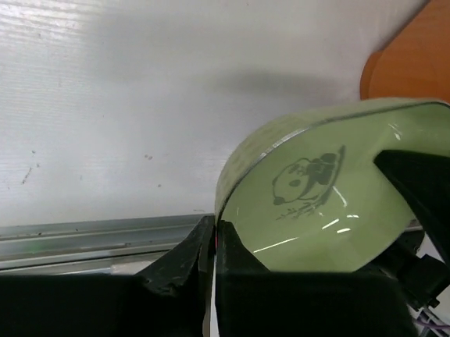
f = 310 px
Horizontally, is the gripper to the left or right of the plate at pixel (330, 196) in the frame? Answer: left
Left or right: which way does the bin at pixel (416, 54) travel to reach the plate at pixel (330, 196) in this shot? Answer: left
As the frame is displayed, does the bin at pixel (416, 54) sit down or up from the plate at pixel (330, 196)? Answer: up
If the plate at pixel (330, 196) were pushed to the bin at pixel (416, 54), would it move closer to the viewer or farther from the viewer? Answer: farther
